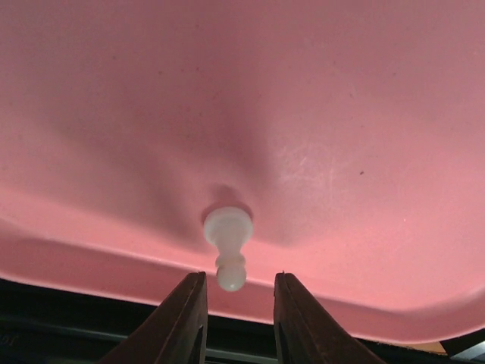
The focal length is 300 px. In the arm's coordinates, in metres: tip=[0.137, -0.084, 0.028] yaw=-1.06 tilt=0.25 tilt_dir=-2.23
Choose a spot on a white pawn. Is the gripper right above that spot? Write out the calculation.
White pawn: at (228, 225)
Where the gripper would land: (237, 254)
Error right in the picture ~ -0.004 m
Error up in the picture ~ 0.020 m
Picture right, in the arm's axes = (cos(yaw), sin(yaw)) = (cos(-1.06), sin(-1.06)) = (0.489, -0.872)
Picture up, in the arm's axes = (-sin(yaw), cos(yaw)) = (0.872, 0.489)
Move = error right * picture right + error up * picture up = -0.004 * (0.489, -0.872) + 0.020 * (0.872, 0.489) = (0.015, 0.013) m
Goal = tip + move = (0.137, -0.084) + (0.015, 0.013) = (0.152, -0.071) m
Distance to move = sqrt(0.015**2 + 0.013**2) = 0.01985 m
Lined up (within 0.02 m)? 0.01985 < 0.02, so yes
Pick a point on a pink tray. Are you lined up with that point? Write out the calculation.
Pink tray: at (327, 117)
Where the gripper would land: (237, 254)
Error right in the picture ~ 0.024 m
Error up in the picture ~ 0.052 m
Picture right, in the arm's axes = (cos(yaw), sin(yaw)) = (cos(-1.06), sin(-1.06)) = (0.489, -0.872)
Picture up, in the arm's axes = (-sin(yaw), cos(yaw)) = (0.872, 0.489)
Move = error right * picture right + error up * picture up = 0.024 * (0.489, -0.872) + 0.052 * (0.872, 0.489) = (0.057, 0.005) m
Goal = tip + move = (0.137, -0.084) + (0.057, 0.005) = (0.194, -0.079) m
Distance to move = sqrt(0.057**2 + 0.005**2) = 0.057 m
Lined up (within 0.02 m)? 0.057 >= 0.02, so no
